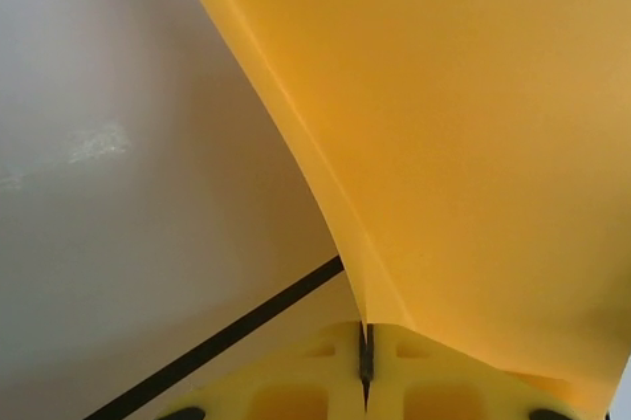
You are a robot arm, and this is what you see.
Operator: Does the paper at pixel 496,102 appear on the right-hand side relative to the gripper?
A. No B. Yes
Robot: B
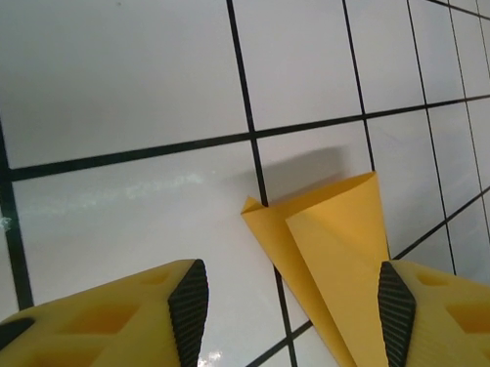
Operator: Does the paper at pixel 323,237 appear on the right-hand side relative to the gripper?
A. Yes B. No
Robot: A
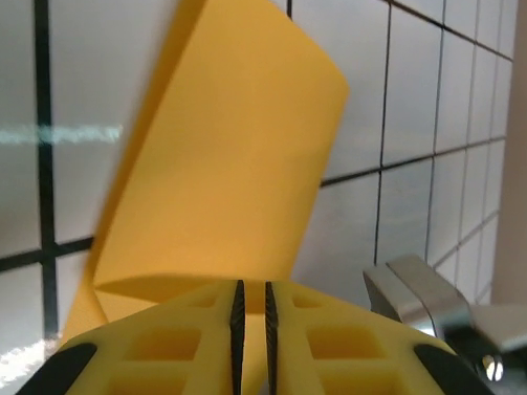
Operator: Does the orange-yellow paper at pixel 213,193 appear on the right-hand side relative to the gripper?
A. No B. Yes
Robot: A
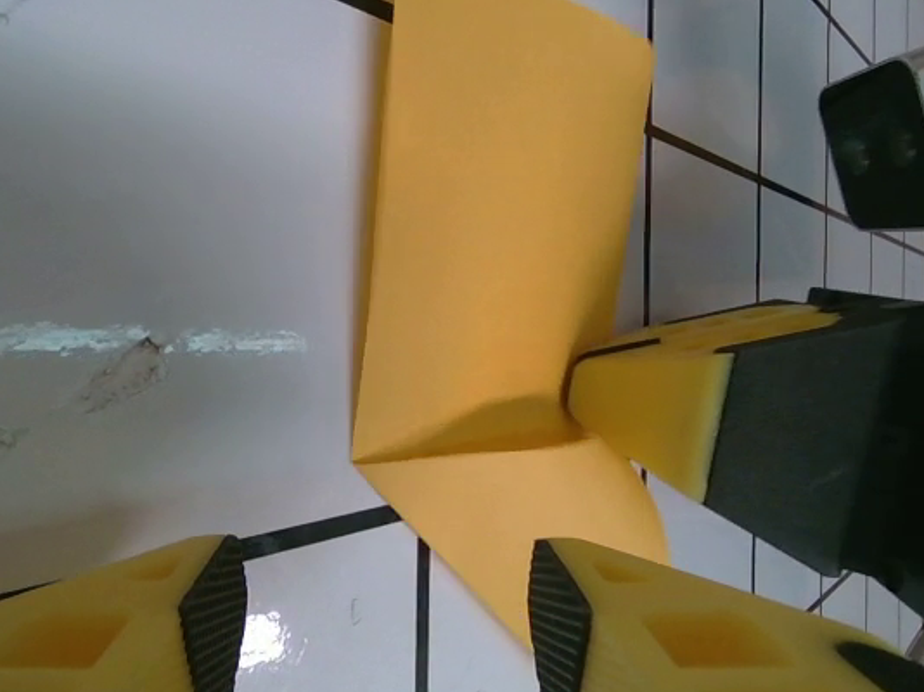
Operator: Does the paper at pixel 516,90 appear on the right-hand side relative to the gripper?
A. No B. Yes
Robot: B
